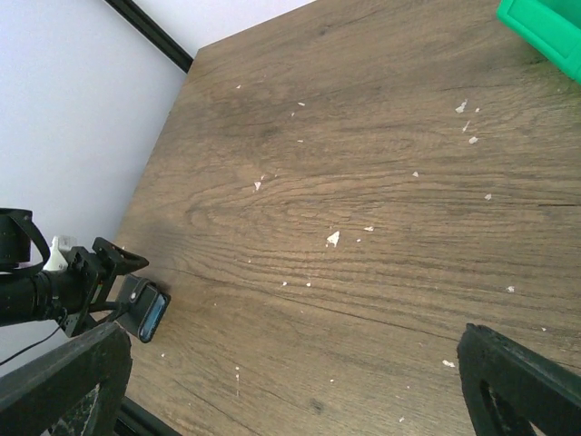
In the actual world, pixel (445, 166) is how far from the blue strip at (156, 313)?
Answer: Approximately 16.8 in
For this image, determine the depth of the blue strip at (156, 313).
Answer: Approximately 20.1 in
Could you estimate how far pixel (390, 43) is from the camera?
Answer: Approximately 18.7 in
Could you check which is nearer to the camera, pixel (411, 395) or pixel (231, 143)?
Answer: Pixel (411, 395)
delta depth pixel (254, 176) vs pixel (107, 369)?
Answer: Approximately 17.3 in
